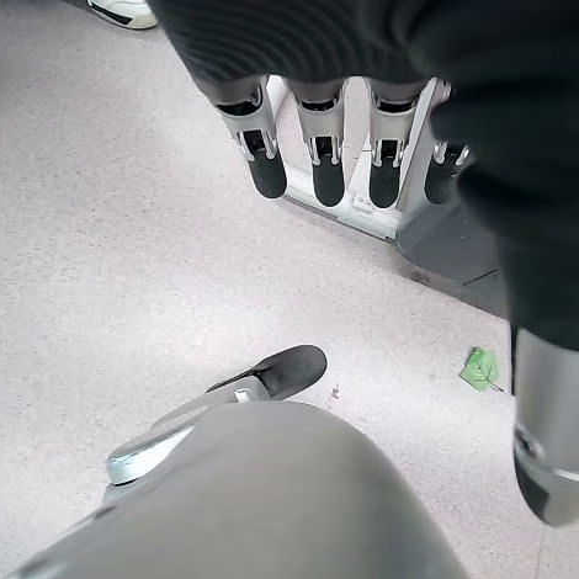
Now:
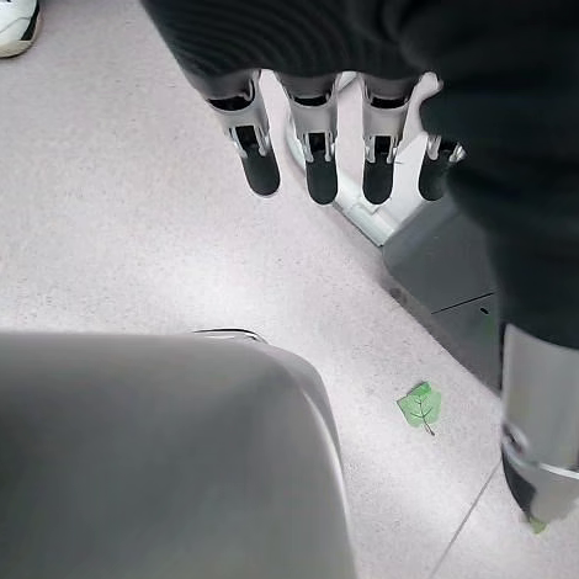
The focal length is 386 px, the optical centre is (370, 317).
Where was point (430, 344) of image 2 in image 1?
[466, 310]
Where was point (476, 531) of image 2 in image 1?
hidden
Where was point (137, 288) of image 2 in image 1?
[180, 374]
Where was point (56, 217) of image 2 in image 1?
[67, 339]
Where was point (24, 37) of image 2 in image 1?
out of view
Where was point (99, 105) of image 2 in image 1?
[52, 206]
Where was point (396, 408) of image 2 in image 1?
[460, 381]
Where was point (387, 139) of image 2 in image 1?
on the gripper
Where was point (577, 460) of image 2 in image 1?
on the gripper
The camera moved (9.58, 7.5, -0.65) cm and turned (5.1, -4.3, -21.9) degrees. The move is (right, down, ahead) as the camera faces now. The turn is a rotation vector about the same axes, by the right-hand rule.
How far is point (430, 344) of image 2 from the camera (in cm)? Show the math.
In image 1: (466, 310)
Lens distortion: small
Without the rotation = (466, 310) rotated by (-5.1, 4.3, 21.9) degrees = (486, 387)
Parallax in x = 486 - 430 = 56 px
Pixels from centre = 486 - 370 = 116 px
Depth = (focal length * move right - pixels from centre * move ahead) / parallax = (386 * 9.58 - 116 * (-0.65)) / 56 = (3697.88 - (-75.4)) / 56 = 3773.28 / 56 = 67.4 cm
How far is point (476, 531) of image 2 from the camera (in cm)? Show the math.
In image 1: hidden, so can't triangulate
Depth by eye ≈ 64.2 cm
